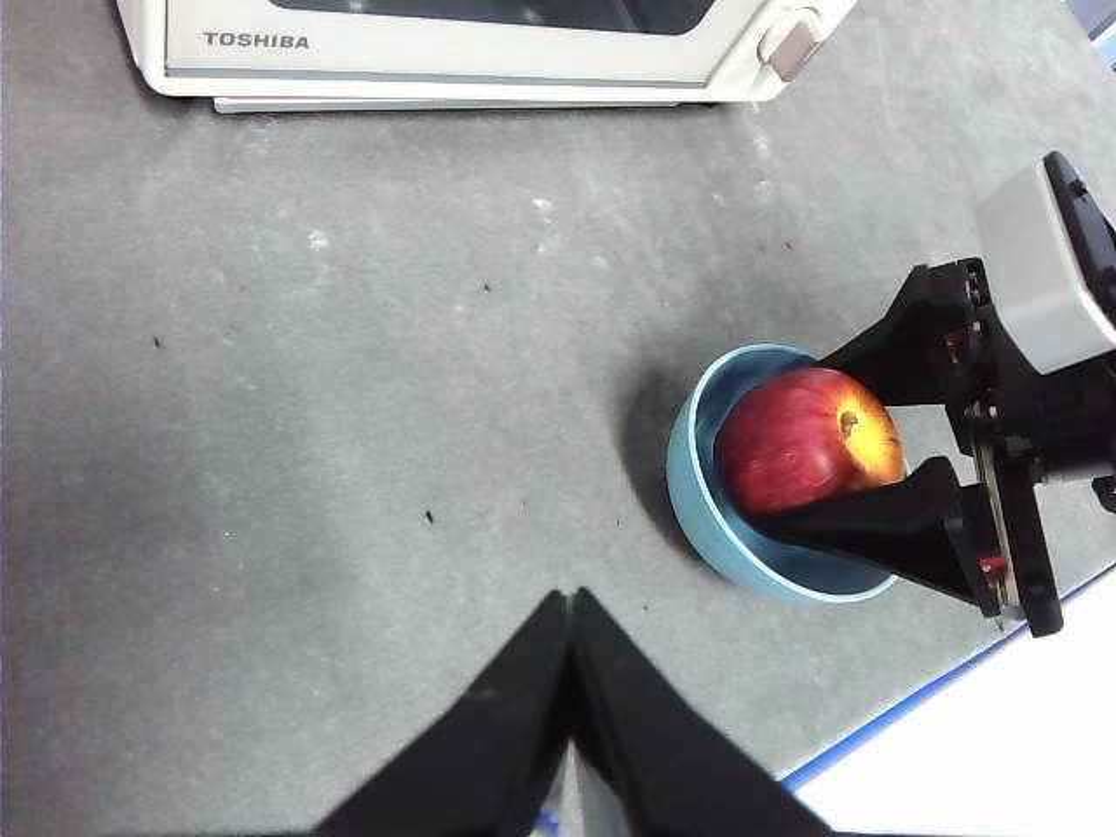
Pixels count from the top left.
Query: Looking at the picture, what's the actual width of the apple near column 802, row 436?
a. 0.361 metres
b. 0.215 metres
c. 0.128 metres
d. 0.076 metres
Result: d
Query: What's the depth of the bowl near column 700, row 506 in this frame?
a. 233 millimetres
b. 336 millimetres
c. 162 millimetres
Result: b
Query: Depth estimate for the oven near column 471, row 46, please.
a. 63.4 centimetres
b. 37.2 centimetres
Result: b
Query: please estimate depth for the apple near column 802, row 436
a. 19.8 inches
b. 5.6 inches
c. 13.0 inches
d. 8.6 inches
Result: c
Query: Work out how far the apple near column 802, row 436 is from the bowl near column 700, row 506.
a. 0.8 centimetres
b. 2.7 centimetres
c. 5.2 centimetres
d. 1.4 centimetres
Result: c
